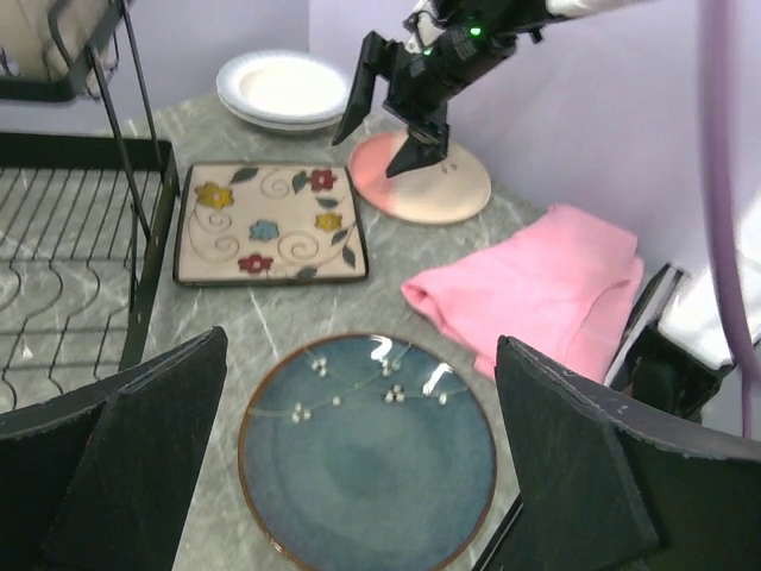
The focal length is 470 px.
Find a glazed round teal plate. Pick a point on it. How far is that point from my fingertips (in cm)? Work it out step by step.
Where the fingertips would meet: pixel (360, 344), depth ≈ 14.9 cm
Glazed round teal plate: pixel (369, 464), depth ≈ 39.3 cm
Ahead = object depth - fingertip depth = 39.3 - 14.9 = 24.4 cm
Right of the fingertips ≈ -0.2 cm
Down from the fingertips ≈ 13.1 cm
Total distance = √(ahead² + right² + down²) = √(24.4² + (-0.2)² + 13.1²) = 27.7 cm
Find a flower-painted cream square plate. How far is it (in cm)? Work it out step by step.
Pixel: (274, 223)
Edges: (180, 224), (360, 224)
Apparent span = 360 - 180 = 180 px
Real span ≈ 21.2 cm
Depth = focal length · real span / apparent span = 470 · 21.2 / 180 = 55.4 cm
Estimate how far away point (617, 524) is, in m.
0.073
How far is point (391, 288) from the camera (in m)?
0.543
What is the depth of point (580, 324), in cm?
53.3
